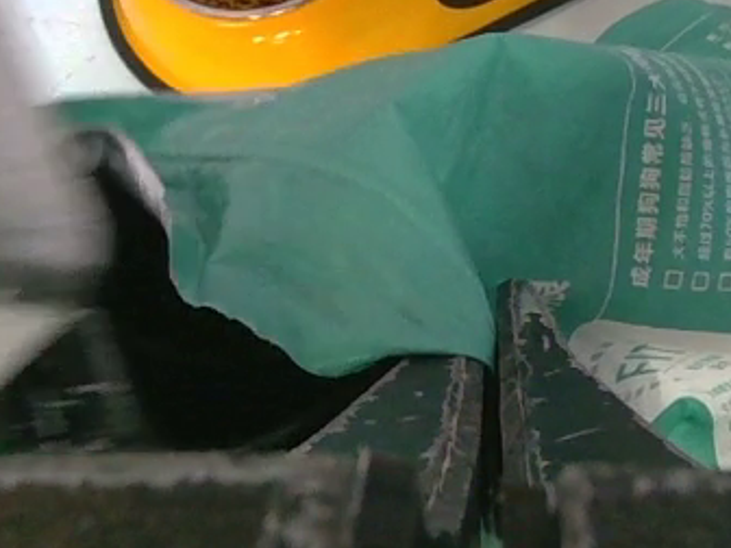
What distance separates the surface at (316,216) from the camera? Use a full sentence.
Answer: The camera is separated from the surface at (316,216) by 13.0 centimetres.
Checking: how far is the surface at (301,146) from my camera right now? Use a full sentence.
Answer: In this image, the depth of the surface at (301,146) is roughly 13.8 centimetres.
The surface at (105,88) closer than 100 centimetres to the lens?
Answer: yes
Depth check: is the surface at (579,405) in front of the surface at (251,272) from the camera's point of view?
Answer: yes
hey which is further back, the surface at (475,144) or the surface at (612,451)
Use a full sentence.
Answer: In terms of distance to the camera, between the surface at (475,144) and the surface at (612,451) the larger belongs to the surface at (475,144).
